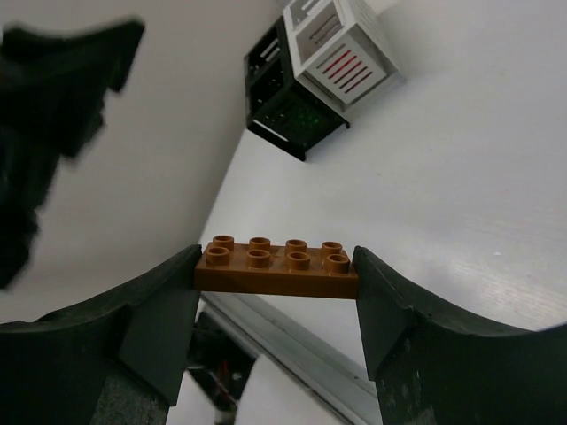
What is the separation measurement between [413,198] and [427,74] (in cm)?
18.5

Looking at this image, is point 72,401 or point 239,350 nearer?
point 72,401

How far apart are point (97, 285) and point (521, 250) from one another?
77.7cm

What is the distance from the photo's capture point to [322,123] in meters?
0.566

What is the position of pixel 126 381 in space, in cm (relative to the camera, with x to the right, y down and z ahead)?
(-3.8, 4.0, 7.9)

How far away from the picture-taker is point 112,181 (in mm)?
733

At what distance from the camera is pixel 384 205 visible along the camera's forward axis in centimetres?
46.4

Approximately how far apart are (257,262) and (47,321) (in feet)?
0.238

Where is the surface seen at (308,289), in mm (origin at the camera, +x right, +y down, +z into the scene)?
(6, 29, 129)

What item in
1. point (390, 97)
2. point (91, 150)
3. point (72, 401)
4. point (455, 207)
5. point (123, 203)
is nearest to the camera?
point (72, 401)

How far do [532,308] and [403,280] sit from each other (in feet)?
0.921

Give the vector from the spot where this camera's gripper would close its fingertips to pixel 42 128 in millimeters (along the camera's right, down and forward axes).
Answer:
(-181, -80, 108)

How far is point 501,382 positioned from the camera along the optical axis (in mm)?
48

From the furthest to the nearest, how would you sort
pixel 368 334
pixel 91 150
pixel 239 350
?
pixel 91 150 > pixel 239 350 > pixel 368 334

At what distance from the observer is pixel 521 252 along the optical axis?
328 millimetres

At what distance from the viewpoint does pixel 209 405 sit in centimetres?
59.0

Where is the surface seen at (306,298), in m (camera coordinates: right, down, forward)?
(0.023, 0.131, 0.512)

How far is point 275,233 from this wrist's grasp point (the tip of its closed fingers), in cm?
46.5

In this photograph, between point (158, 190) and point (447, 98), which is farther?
point (158, 190)

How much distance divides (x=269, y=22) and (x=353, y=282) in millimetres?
921

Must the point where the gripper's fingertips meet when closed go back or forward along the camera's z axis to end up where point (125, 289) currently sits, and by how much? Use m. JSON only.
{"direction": "back", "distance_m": 0.054}

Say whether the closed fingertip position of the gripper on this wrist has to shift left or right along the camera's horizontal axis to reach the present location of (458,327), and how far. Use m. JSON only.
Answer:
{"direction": "right", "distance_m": 0.037}

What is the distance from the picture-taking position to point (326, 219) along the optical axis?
21.02 inches

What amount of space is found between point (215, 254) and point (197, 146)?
29.36 inches

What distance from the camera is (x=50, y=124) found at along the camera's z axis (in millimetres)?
257

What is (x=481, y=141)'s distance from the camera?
0.394 meters
